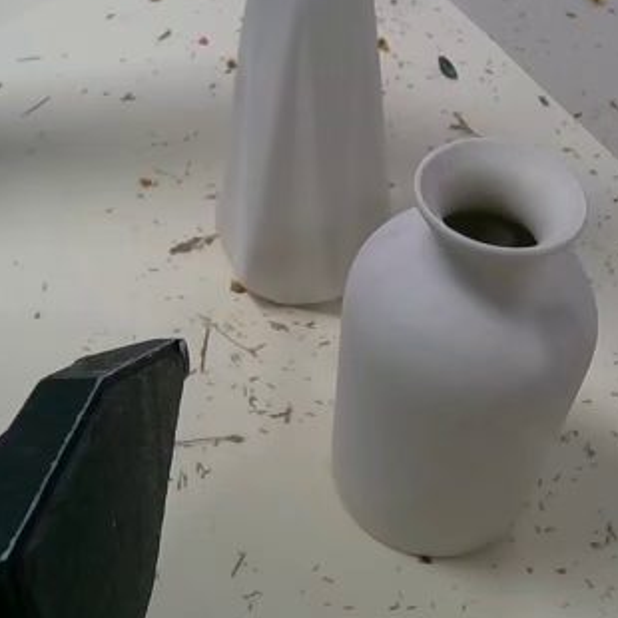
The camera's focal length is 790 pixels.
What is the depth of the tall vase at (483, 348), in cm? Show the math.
True size ≈ 7.0 cm
Endpoints: (342, 338), (591, 357)
Size in pixels = √((591 − 342)² + (357 − 338)²) = 250 px
Depth = focal length × true size / size in pixels = 790 × 7.0 / 250 = 22.1 cm
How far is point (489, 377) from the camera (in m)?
0.205
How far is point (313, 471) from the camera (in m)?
0.297
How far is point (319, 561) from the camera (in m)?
0.274
